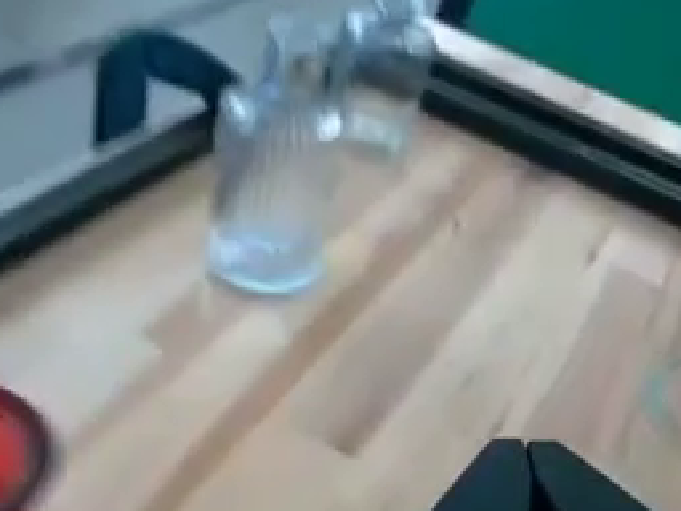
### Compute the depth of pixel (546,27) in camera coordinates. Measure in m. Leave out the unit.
1.545

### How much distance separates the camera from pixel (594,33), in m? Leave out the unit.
1.515

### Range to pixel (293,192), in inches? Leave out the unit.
16.9

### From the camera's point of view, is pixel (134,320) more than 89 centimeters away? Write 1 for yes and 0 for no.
0

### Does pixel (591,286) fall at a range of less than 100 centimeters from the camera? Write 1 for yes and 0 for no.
1

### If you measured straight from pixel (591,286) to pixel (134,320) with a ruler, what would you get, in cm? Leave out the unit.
26.6

